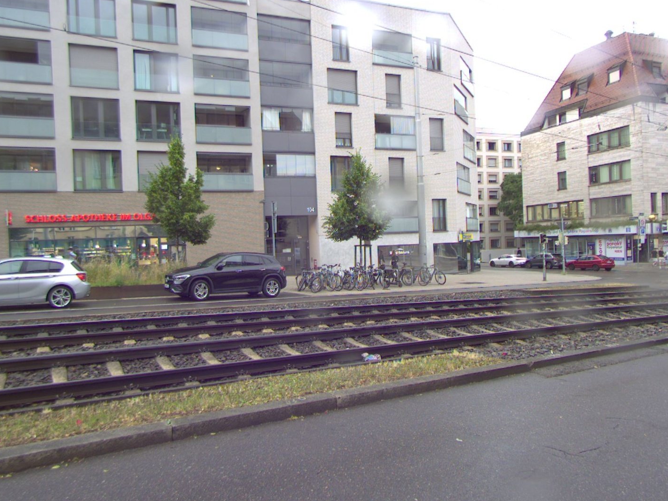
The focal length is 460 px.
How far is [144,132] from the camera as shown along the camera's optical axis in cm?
2679

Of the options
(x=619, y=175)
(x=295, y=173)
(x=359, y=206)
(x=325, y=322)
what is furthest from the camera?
(x=619, y=175)

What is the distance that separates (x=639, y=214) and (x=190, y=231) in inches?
1659

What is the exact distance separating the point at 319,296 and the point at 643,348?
10356mm

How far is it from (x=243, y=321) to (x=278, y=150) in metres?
22.5

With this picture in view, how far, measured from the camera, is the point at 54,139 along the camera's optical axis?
81.4 feet

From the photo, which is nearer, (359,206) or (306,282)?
(306,282)

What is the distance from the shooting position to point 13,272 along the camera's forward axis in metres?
12.3

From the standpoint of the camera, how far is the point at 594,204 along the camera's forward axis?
50053 mm

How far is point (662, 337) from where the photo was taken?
7967 millimetres

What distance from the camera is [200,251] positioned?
2800 centimetres

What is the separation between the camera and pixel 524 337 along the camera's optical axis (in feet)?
28.6

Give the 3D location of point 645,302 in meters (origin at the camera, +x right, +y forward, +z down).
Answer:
(9.25, 14.46, 1.48)

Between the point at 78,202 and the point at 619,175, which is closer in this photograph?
the point at 78,202

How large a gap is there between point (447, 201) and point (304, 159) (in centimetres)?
1151

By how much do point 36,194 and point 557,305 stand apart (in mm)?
25555

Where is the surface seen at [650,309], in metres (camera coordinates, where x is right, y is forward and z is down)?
(8.79, 13.53, 1.57)

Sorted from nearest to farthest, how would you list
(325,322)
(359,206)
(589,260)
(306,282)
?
(325,322) < (306,282) < (359,206) < (589,260)

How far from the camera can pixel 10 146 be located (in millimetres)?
25310

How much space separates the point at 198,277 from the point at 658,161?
155 ft

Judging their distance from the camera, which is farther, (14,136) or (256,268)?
(14,136)

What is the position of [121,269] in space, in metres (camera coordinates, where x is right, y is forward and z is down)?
(-7.95, 16.86, 0.67)

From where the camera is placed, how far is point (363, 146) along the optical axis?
32261 millimetres
